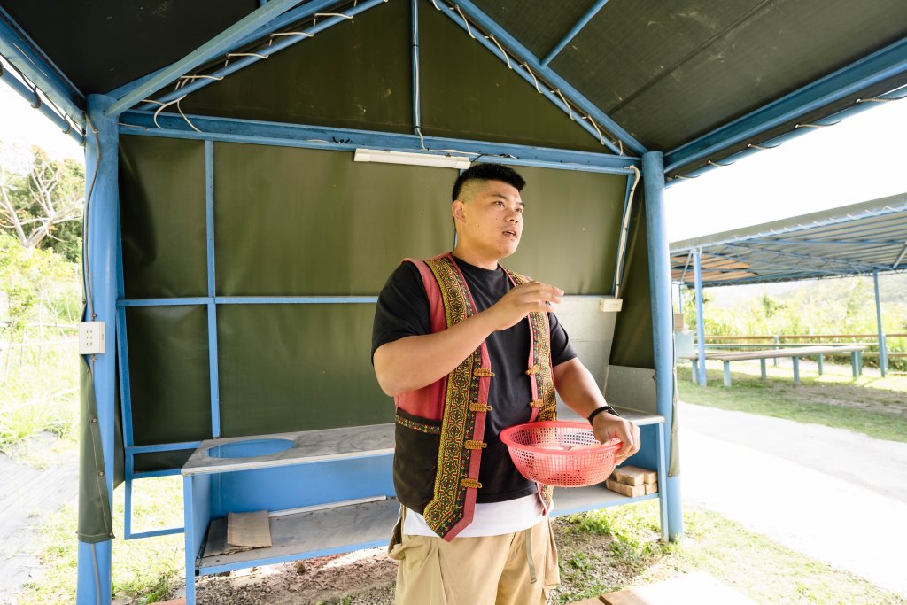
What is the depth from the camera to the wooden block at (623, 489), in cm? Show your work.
Opposite edges: (605, 486), (645, 492)
Physical size across the line of sight ≈ 30.1 cm
Size in pixels = √((645 − 605)² + (492 − 486)²) = 40 px
Focal length ≈ 490 px
Depth = focal length × physical size / size in pixels = 490 × 30.1 / 40 = 368.7 cm
